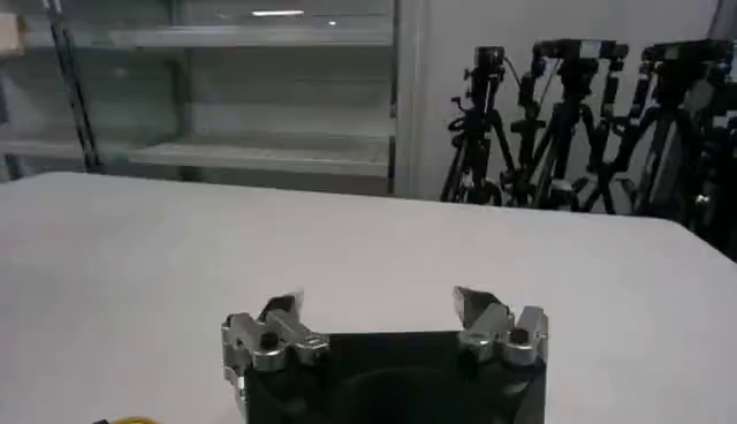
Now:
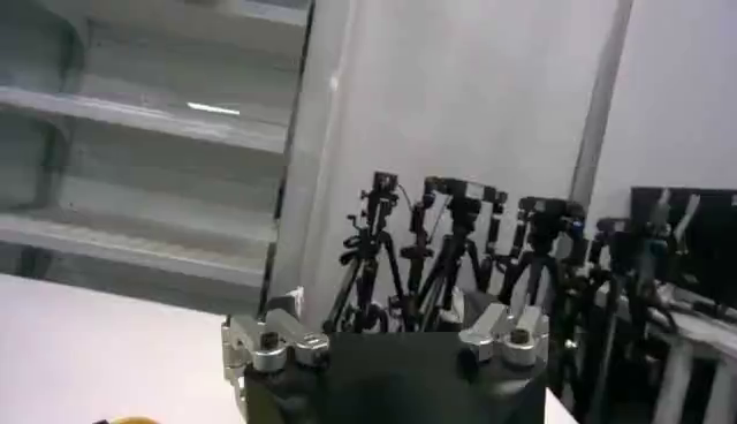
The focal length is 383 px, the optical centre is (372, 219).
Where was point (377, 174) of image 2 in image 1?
[481, 50]
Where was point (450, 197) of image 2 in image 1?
[561, 61]
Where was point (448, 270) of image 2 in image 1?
[560, 139]
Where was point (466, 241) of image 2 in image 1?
[580, 106]
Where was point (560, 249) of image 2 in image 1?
[695, 99]
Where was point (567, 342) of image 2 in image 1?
[698, 198]
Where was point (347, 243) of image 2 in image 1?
[451, 127]
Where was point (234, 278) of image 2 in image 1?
[360, 171]
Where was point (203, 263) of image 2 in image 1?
[332, 161]
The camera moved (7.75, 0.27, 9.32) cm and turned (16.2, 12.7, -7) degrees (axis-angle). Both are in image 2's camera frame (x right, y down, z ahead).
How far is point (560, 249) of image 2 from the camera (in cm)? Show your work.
Same point in image 1: (695, 99)
Lens distortion: small
Corrected for the turn = (695, 99) rotated by (-16.2, -12.7, 7) degrees = (568, 248)
Shift in x = 568 − 560 = 8 px, too small to triangulate
Depth ≈ 119.4 cm
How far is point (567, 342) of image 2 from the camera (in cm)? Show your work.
Same point in image 1: (698, 198)
Lens distortion: small
Corrected for the turn = (698, 198) rotated by (-16.2, -12.7, 7) degrees = (575, 334)
Shift in x = 575 − 567 = 8 px, too small to triangulate
Depth ≈ 102.8 cm
